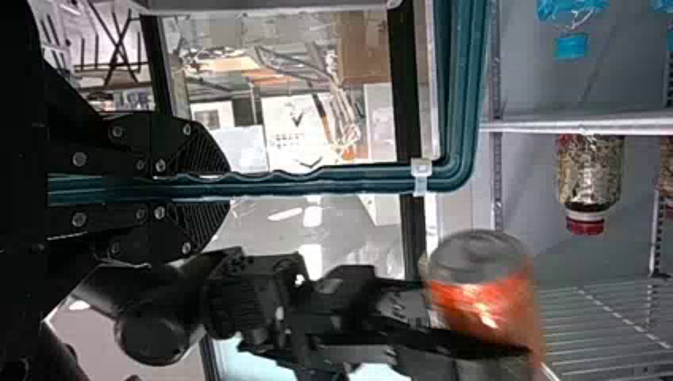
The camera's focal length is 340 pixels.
How far is the point at x=502, y=329 located from the point at x=486, y=223? (Unit: centimetres) Round it. Digits only.
45
Which is nearer in depth, the point at x=486, y=223 or the point at x=415, y=51?
point at x=486, y=223
please estimate depth for the point at x=321, y=203
(Unit: centimetres) Round it. Digits only.
134
how far away is the point at x=400, y=213 from the camera in this shot
(Unit: centimetres) Round it. Digits only.
132
The point at x=315, y=156 is how far from the camera? (Unit: centimetres) Round it. Digits only.
128
Guess how far the point at x=438, y=188 is from the lens. (Unit: centimetres) Round it. Digits only.
18
What's the distance to the point at x=502, y=329 from the camera position? (Unit: centimetres) Round it. Digits only.
19
